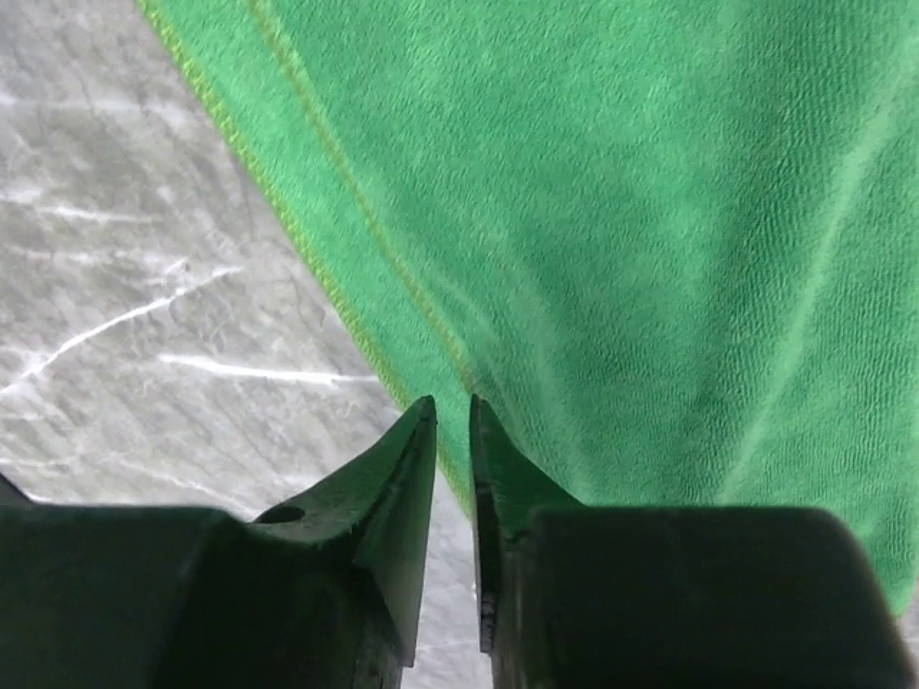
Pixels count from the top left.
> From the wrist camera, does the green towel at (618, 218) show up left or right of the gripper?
Right
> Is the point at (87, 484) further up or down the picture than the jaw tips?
Down
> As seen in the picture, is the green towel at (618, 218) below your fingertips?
No
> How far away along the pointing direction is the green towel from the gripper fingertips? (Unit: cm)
~3.5 centimeters
